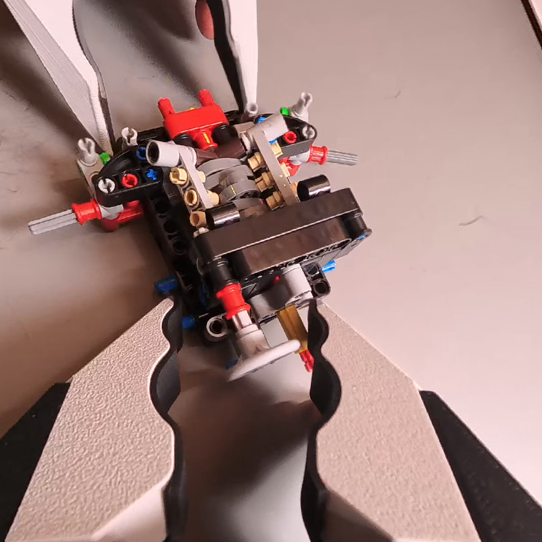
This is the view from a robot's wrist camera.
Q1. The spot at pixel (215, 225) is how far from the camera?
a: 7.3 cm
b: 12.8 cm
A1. b

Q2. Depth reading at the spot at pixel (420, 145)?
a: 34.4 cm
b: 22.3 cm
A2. b

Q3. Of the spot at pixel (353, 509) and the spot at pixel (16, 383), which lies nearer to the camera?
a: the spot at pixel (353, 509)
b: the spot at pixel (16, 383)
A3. a

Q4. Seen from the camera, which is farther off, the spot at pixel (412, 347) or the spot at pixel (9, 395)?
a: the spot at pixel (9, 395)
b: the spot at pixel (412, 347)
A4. b

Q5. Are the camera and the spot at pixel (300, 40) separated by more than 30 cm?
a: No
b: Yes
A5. a

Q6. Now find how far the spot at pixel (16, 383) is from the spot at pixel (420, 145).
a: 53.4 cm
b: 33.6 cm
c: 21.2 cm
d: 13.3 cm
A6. c

